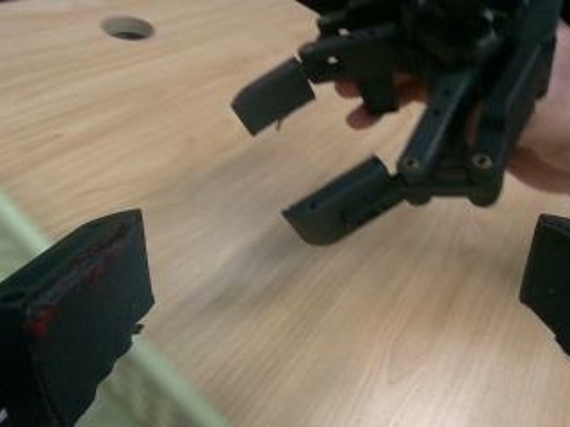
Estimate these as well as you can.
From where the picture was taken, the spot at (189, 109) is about 34.1 cm away.
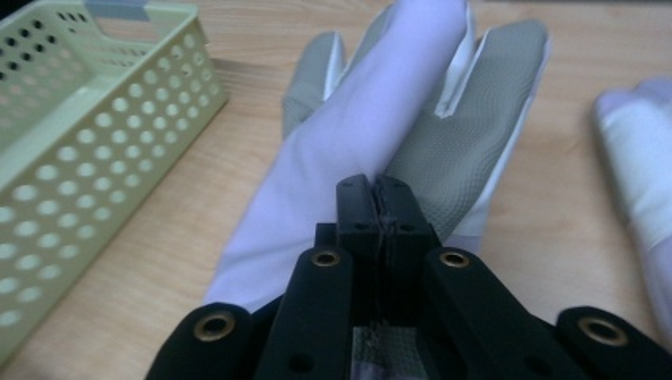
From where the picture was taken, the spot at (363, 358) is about 8.3 cm away.
